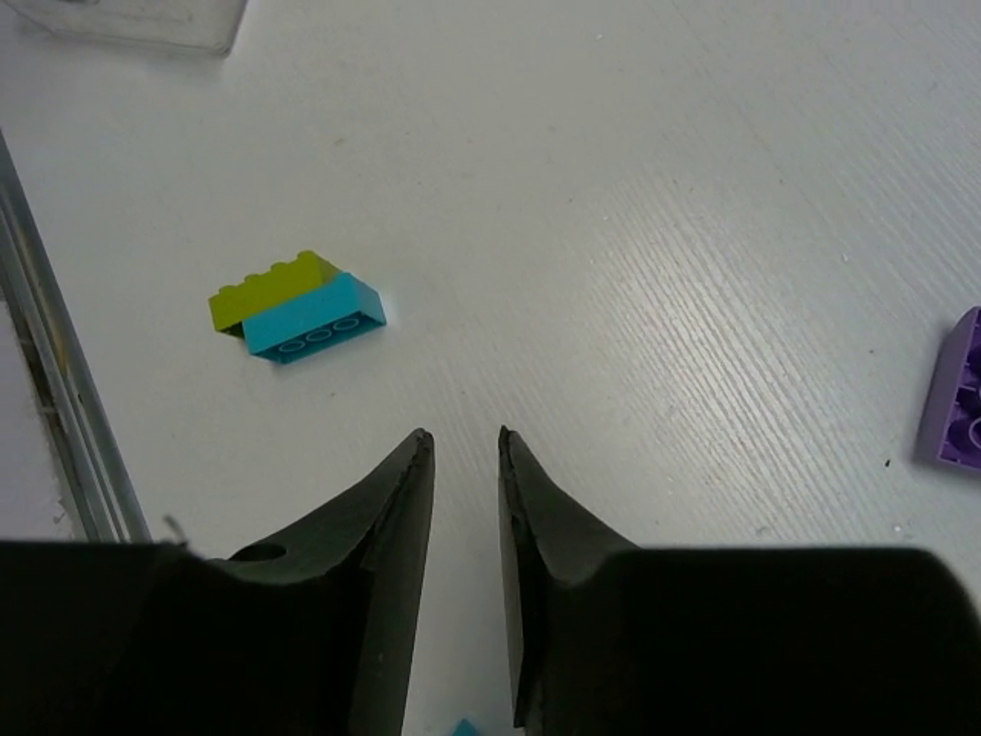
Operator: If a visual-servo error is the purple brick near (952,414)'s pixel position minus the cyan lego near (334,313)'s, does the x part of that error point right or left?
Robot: right
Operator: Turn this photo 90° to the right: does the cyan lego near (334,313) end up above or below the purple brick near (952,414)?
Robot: above
